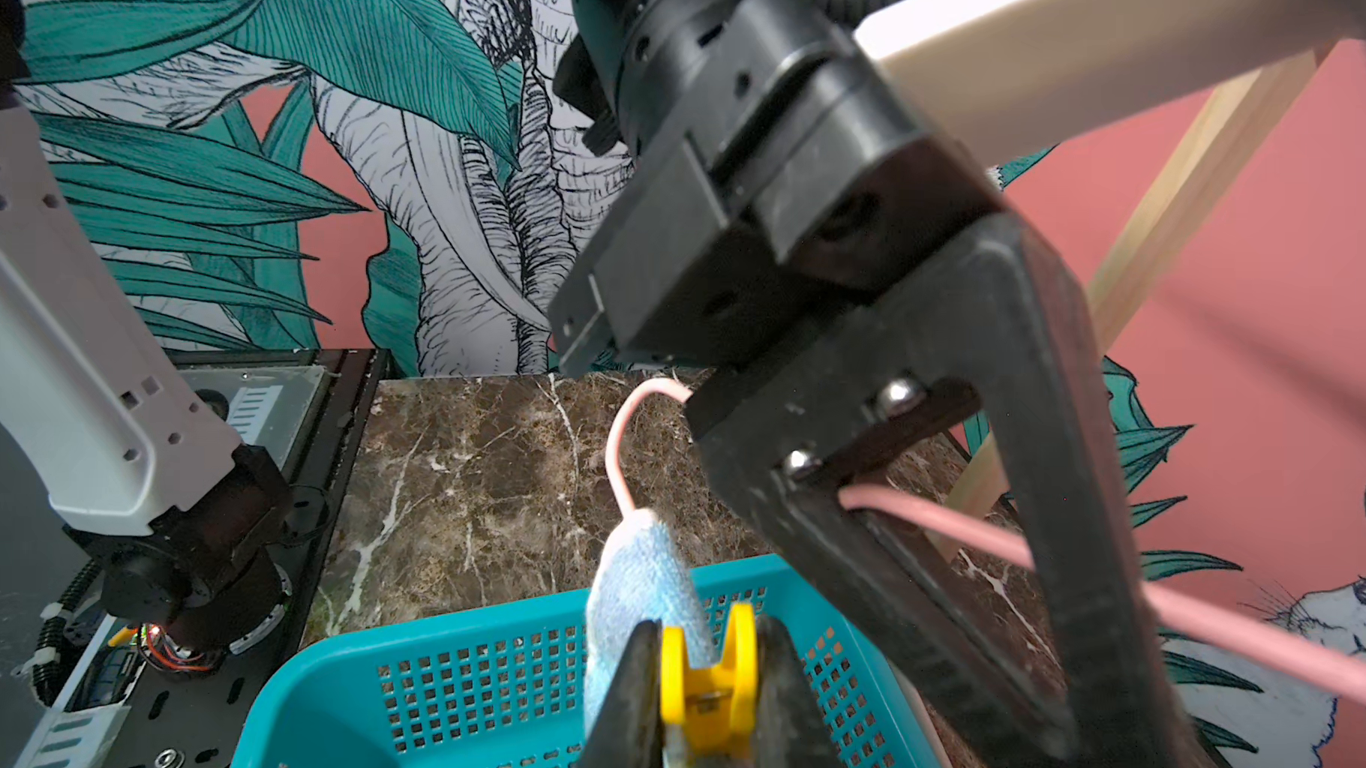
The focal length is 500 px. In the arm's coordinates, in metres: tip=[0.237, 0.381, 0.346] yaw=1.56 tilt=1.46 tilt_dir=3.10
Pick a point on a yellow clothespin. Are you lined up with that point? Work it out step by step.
Yellow clothespin: at (710, 696)
Where the gripper would land if it went straight down: (704, 644)
Offset right in the picture ≈ 0.000 m
Offset up in the picture ≈ -0.011 m
Picture right, in the arm's axes = (cos(yaw), sin(yaw)) = (cos(1.56), sin(1.56)) = (0.011, 1.000)
Picture up, in the arm's axes = (-sin(yaw), cos(yaw)) = (-1.000, 0.011)
Move = offset right × picture right + offset up × picture up = 0.000 × (0.011, 1.000) + (-0.011) × (-1.000, 0.011) = (0.011, 0.000) m
Target = tip + move = (0.237, 0.381) + (0.011, 0.000) = (0.248, 0.381) m
Distance to move = √(0.011² + 0.000²) = 0.011 m
Lined up (within 0.02 m)? 0.011 < 0.02, so yes
